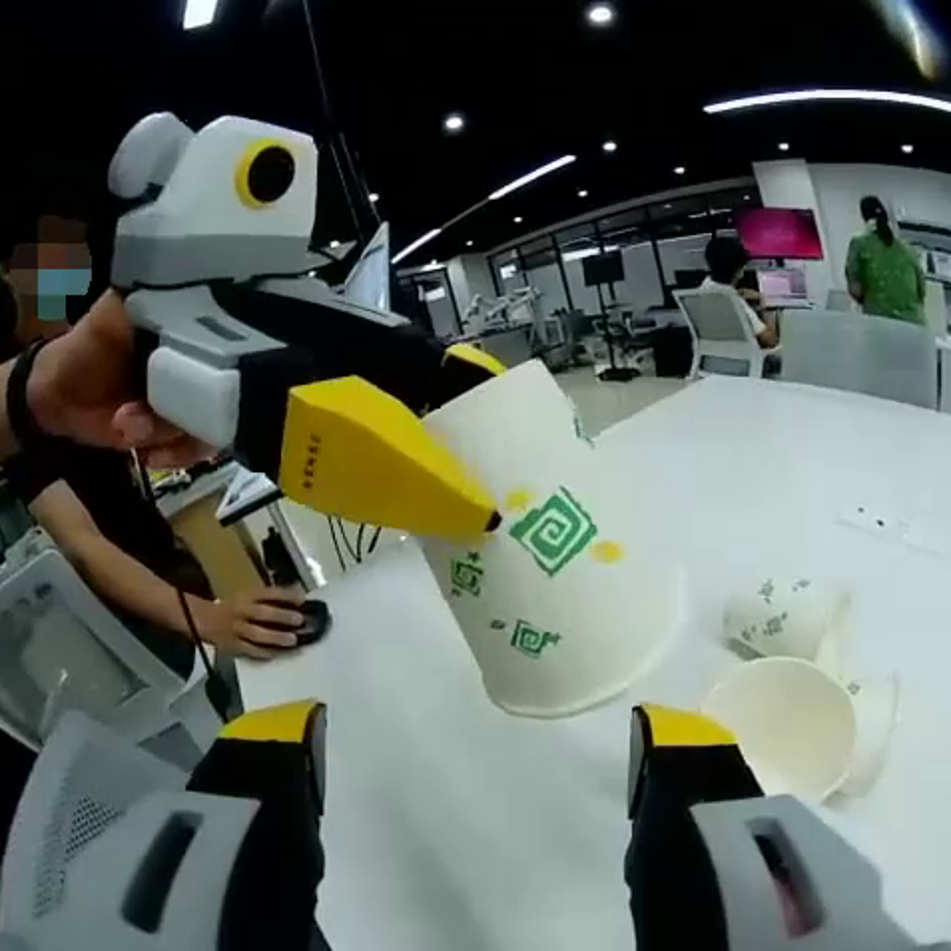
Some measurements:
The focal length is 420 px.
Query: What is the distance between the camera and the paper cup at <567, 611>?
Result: Approx. 0.094 m.
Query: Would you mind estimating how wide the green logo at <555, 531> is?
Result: Approx. 0.016 m.
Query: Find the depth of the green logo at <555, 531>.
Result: Approx. 0.093 m.
